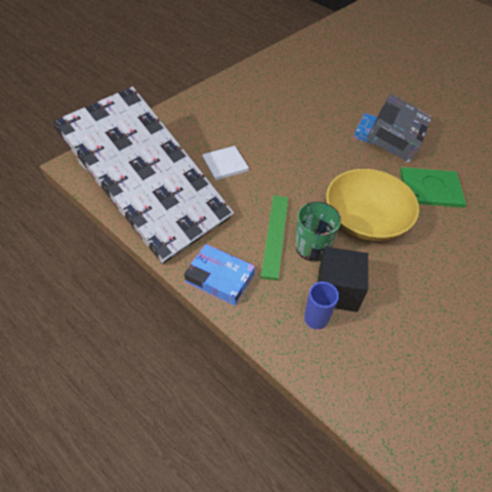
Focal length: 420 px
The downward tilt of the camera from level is 53 degrees.
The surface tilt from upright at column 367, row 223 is 90 degrees.
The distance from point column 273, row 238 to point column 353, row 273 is 5.3 in.
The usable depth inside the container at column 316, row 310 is 2.2 in.
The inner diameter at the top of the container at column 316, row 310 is 1.2 in.
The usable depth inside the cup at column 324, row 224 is 2.3 in.
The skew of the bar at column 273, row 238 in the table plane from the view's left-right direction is 82 degrees.
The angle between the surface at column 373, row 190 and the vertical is 45 degrees.
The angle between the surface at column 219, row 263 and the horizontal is 0 degrees.
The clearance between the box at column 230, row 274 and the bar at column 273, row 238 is 0.3 in.
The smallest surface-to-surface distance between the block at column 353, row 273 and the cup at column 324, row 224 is 0.4 in.
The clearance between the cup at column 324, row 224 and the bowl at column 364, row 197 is 0.3 in.
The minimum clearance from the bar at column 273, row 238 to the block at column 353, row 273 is 2.0 in.
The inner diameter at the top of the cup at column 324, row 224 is 2.1 in.
